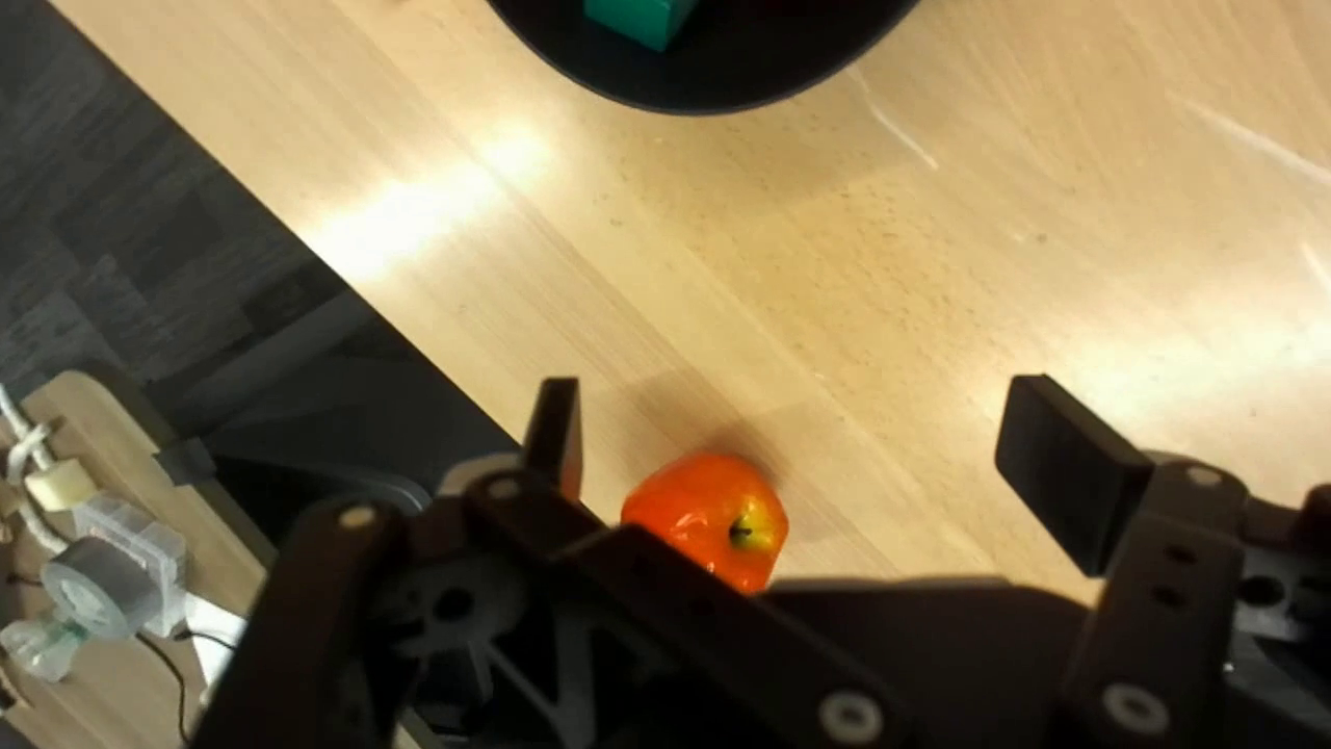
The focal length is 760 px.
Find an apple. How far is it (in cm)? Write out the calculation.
Pixel: (707, 511)
Opposite edges: (654, 473), (782, 548)
Apparent size = √((782 − 654)² + (548 − 473)²) = 148 px
True size ≈ 7.0 cm
Distance from the camera = focal length × true size ÷ apparent size = 760 × 7.0 ÷ 148 = 35.9 cm
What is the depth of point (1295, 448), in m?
0.30
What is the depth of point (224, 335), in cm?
188.6
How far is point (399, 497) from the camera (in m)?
1.26
